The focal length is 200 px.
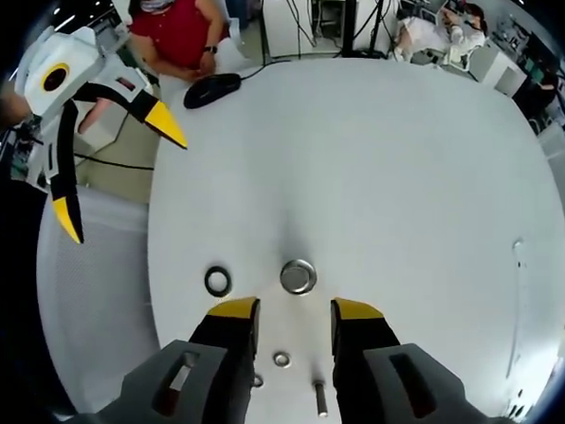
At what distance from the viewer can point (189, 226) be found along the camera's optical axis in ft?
0.782

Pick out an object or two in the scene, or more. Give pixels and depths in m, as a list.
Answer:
- large bolt (298, 276): 0.141 m
- large washer (218, 280): 0.213 m

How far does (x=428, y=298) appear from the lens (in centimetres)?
17.5

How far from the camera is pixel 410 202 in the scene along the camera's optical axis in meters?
0.214

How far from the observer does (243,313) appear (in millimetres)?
86

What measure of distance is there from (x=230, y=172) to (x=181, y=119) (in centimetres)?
17.4

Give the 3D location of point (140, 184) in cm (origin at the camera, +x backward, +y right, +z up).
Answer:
(-121.0, -104.6, 20.4)

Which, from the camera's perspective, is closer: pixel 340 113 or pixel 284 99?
pixel 340 113

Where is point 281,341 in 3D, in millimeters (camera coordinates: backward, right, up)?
(-183, -2, -139)

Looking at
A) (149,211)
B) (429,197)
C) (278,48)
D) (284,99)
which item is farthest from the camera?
(278,48)

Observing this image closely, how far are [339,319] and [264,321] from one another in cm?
13.7

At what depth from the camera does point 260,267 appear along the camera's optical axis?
0.212 meters

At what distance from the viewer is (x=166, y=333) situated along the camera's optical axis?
197 millimetres

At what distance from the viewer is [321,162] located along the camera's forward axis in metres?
0.243

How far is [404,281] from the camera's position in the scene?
18.7 centimetres

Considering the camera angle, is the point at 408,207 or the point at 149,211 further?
the point at 149,211

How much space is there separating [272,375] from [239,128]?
32.8cm

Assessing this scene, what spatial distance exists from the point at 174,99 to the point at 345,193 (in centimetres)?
38.7
